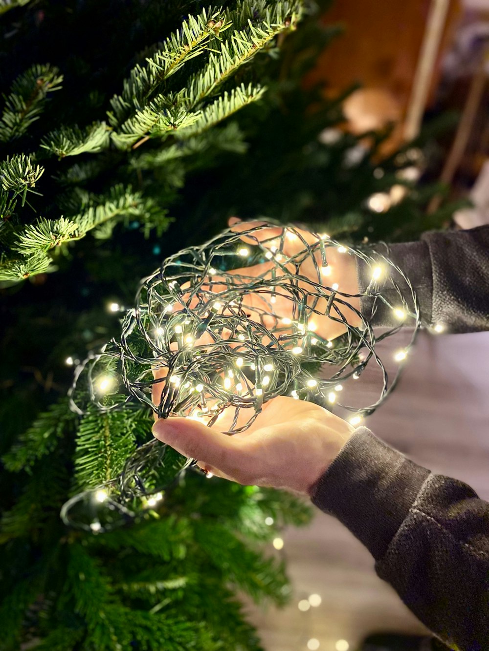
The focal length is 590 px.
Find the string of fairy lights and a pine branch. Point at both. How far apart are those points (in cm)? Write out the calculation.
String of fairy lights: at (239, 343), depth ~ 45.3 cm
Pine branch: at (166, 63), depth ~ 37.7 cm
Offset in the image plane ~ 18.7 cm
Depth offset = 45.3 - 37.7 = 7.6 cm
Distance = sqrt(offset in the image plane**2 + depth offset**2) = sqrt(18.7**2 + 7.6**2) = 20.2 cm
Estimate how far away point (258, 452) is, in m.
0.429
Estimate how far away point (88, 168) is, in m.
0.462
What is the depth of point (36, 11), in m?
0.461
